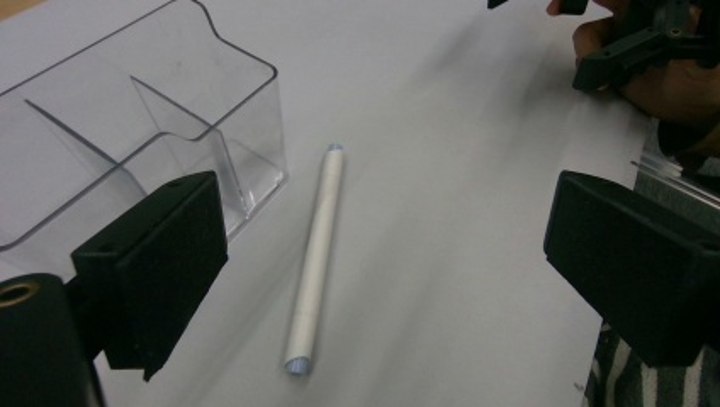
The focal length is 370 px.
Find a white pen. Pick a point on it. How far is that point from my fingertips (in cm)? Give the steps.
Where the fingertips would meet: pixel (392, 210), depth: about 11.2 cm
White pen: pixel (298, 356), depth: about 18.4 cm
Forward = object depth - fingertip depth = 18.4 - 11.2 = 7.2 cm
Right of the fingertips: about -4.1 cm
Down from the fingertips: about 7.5 cm
Distance = sqrt(forward^2 + right^2 + down^2) = sqrt(7.2^2 + (-4.1)^2 + 7.5^2) = 11.2 cm
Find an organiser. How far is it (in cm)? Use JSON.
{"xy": [151, 111], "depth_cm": 19.2}
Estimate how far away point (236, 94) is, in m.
0.217
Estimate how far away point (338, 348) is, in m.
0.199
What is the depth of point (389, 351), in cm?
20.0
